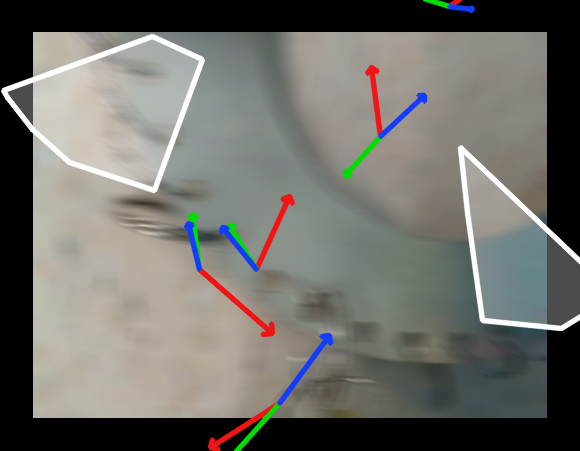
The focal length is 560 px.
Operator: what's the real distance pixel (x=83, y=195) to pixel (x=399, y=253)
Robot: 6.9 cm
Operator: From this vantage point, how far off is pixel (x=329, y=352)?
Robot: 13.1 cm
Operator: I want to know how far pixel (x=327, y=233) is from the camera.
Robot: 12.5 cm
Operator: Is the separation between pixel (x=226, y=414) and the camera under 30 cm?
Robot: yes
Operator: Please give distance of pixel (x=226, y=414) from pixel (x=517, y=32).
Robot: 11.3 cm
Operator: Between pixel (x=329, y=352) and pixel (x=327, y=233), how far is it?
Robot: 2.9 cm
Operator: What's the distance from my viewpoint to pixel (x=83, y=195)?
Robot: 11.8 cm
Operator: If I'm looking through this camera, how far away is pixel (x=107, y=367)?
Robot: 12.2 cm
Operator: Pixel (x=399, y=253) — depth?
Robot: 12.8 cm
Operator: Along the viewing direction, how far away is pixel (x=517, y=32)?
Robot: 13.2 cm
